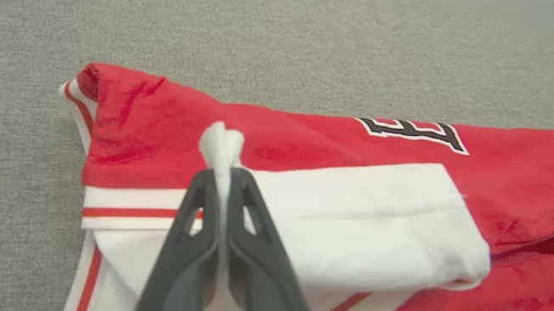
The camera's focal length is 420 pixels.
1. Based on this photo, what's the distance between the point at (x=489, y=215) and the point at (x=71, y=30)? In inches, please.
9.7 inches
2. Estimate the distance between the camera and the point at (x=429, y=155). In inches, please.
9.6 inches
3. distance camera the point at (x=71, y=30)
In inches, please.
8.9 inches
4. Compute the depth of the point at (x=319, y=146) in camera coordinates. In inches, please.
8.1 inches
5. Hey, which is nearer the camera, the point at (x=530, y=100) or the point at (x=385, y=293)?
the point at (x=385, y=293)
